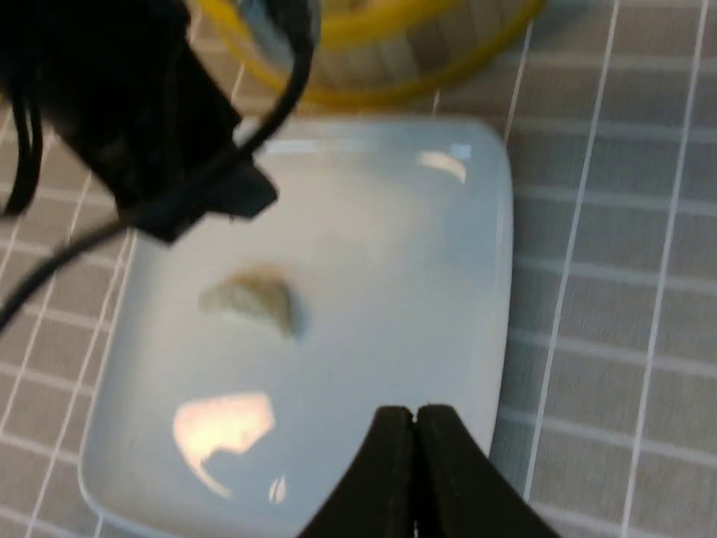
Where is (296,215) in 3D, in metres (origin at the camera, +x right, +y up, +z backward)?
(-0.038, 0.033, -0.418)

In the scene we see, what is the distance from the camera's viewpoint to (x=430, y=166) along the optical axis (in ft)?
1.294

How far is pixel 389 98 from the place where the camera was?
0.413 m

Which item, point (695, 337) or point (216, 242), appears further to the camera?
point (216, 242)

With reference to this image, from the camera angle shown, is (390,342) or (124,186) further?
(390,342)

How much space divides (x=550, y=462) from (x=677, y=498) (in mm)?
60

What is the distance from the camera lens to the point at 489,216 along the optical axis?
1.207ft

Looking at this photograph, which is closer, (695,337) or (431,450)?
(431,450)

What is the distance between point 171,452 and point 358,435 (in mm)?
114

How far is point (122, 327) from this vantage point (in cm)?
42.6

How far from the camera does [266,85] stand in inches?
17.90

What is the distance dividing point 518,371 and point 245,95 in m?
0.258

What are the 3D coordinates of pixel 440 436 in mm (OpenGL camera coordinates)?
(12, -25, -100)

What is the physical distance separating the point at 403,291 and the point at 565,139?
0.412ft

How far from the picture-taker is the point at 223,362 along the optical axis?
0.406 metres

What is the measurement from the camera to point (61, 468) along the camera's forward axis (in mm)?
426

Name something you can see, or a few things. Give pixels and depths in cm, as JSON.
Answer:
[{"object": "dumpling", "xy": [253, 300], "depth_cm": 40.0}]

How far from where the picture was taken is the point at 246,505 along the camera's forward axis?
37.4 cm
